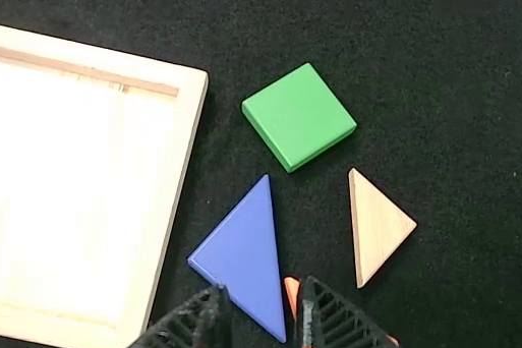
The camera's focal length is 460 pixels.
Horizontal move in the image needed to bring the dark-blue triangle near column 245, row 254 to the wood-coloured triangle near column 374, row 227: right.
If the green square near column 299, row 115 were picked up and set down at the tray near column 174, row 194, it would have traveled across the image to the left.
Vertical direction in the photo, the tray near column 174, row 194 to the dark-blue triangle near column 245, row 254: down.
